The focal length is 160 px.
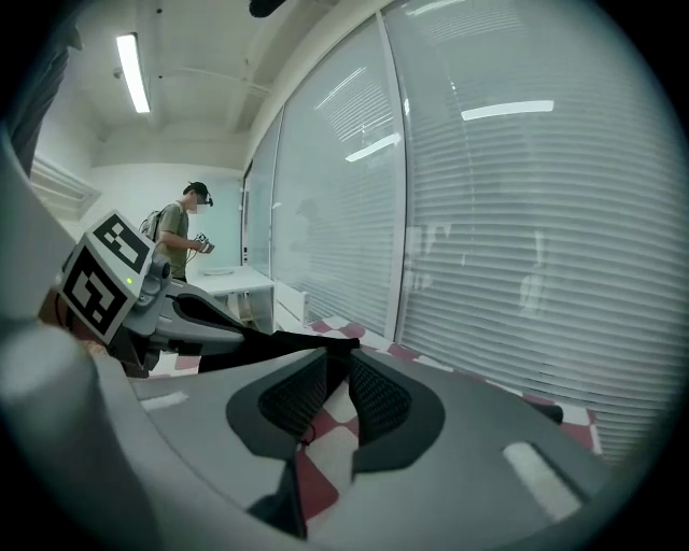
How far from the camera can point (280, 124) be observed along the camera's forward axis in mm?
1053

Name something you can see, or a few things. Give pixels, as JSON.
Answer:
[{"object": "person", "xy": [183, 232]}]

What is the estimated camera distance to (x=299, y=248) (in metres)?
0.849

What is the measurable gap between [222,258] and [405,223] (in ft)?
9.703

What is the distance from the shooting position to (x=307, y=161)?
0.755 meters

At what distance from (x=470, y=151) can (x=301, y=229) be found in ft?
2.474

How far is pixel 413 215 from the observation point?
0.392 meters

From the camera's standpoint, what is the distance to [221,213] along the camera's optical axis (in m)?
2.268

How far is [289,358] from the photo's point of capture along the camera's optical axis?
8.6 centimetres

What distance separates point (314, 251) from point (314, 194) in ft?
0.884

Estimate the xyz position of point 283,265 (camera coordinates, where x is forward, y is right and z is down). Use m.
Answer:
(1.030, -0.391, -0.040)

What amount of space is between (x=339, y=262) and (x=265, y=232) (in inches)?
38.71

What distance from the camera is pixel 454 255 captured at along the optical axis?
0.327 metres

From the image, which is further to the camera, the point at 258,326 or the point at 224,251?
the point at 224,251

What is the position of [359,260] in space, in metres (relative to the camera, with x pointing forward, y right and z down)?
(0.546, 0.052, -0.035)

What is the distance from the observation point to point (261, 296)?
152.2 cm

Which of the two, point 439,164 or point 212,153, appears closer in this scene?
point 439,164

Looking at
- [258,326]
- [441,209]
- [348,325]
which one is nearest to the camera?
[441,209]
